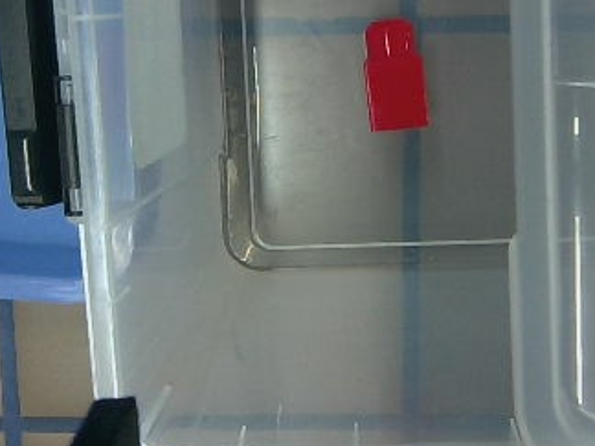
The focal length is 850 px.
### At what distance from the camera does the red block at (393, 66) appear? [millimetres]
Its depth is about 439 millimetres.

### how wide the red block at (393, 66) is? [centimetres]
About 2.9 centimetres across.

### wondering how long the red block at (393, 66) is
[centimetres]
It measures roughly 5.7 centimetres.

